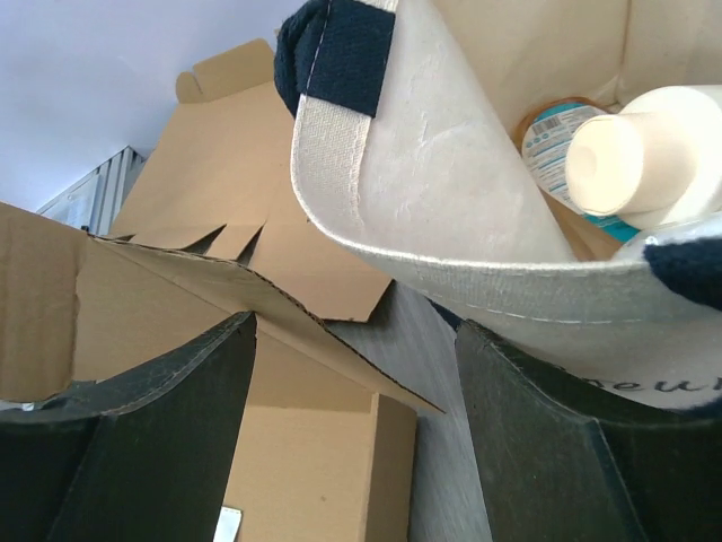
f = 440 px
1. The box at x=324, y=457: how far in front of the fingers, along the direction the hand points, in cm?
roughly 2.1 cm
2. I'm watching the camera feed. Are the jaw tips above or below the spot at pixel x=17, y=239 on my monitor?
below
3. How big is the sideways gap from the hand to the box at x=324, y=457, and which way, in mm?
left by 26 mm
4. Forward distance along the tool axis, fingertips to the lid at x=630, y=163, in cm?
roughly 8.9 cm
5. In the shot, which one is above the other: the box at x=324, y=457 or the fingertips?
the fingertips
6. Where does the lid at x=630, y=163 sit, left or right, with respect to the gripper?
right
